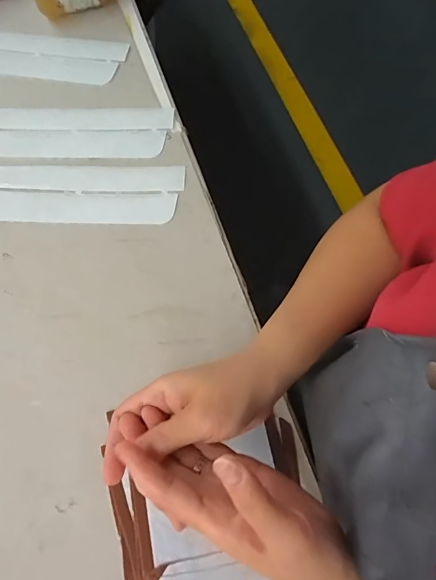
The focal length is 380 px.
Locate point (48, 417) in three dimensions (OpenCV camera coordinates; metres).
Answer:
(-0.156, 0.115, 0.348)

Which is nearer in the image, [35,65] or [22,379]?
[22,379]

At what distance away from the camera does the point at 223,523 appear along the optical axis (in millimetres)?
220

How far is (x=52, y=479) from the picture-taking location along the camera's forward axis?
1.087ft

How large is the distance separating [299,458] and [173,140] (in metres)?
0.341

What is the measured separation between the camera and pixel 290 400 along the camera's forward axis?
34.9cm

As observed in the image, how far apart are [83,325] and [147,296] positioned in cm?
7.0

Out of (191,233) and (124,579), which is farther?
(191,233)

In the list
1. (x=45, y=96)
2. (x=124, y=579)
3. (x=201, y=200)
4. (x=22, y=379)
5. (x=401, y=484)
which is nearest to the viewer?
(x=401, y=484)

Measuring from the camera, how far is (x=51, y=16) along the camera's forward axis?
1.527ft

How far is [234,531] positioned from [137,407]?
91 mm

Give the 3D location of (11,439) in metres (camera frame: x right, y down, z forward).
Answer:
(-0.186, 0.132, 0.339)

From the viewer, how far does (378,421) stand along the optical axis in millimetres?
222

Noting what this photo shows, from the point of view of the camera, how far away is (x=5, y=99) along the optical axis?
44.7 centimetres

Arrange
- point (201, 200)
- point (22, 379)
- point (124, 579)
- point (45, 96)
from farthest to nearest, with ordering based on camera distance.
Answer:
point (45, 96) > point (201, 200) > point (22, 379) > point (124, 579)

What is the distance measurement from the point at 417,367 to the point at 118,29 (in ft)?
1.718

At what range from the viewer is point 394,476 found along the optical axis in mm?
208

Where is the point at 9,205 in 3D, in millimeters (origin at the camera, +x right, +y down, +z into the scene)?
(-231, -94, 398)

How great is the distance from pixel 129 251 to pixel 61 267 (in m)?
0.074

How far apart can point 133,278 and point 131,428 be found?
0.543ft

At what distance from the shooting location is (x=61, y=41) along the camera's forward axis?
1.533ft

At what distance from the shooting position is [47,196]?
1.319 ft

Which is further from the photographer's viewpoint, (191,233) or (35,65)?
(35,65)
